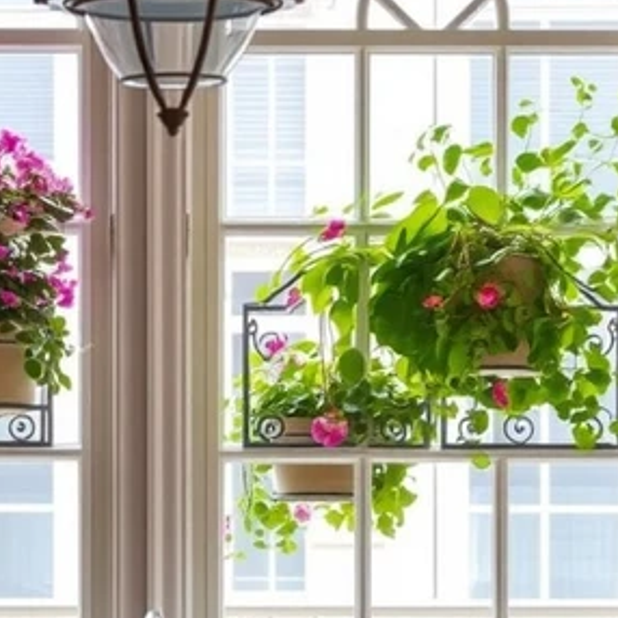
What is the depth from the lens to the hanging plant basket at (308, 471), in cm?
316.6
